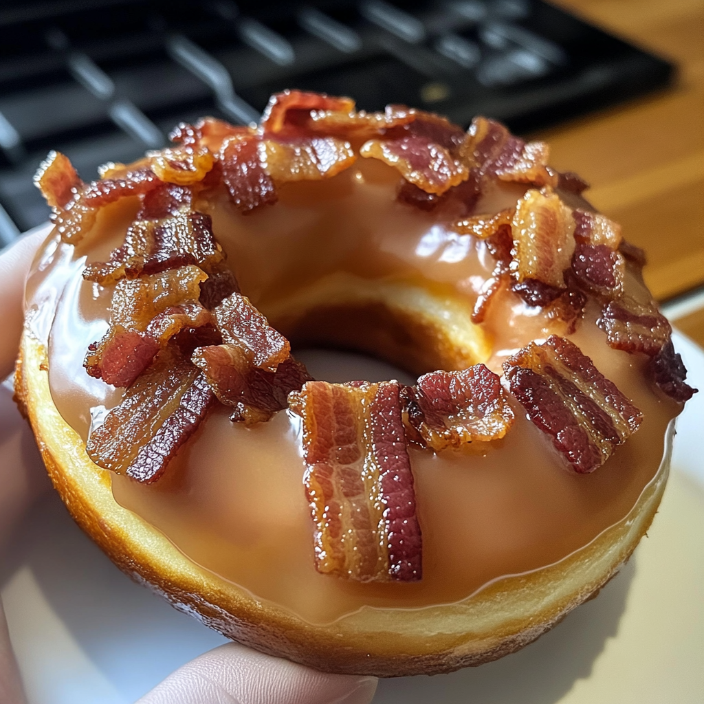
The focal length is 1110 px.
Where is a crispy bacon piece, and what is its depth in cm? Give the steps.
Location: (359, 481)
Endpoints: (341, 384), (379, 580)
Span in pixels = √((379 − 341)² + (580 − 384)²) = 200 px
Actual span ≈ 2.6 cm
Depth = focal length × actual span ÷ span in pixels = 1110 × 2.6 ÷ 200 = 14.4 cm
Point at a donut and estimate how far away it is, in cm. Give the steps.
Location: (360, 455)
Endpoints: (30, 287), (666, 474)
Span in pixels = √((666 − 30)² + (474 − 287)²) = 663 px
Actual span ≈ 9.3 cm
Depth = focal length × actual span ÷ span in pixels = 1110 × 9.3 ÷ 663 = 15.6 cm
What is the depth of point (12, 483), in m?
0.179
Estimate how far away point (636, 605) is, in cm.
17.8
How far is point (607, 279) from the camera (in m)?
0.168
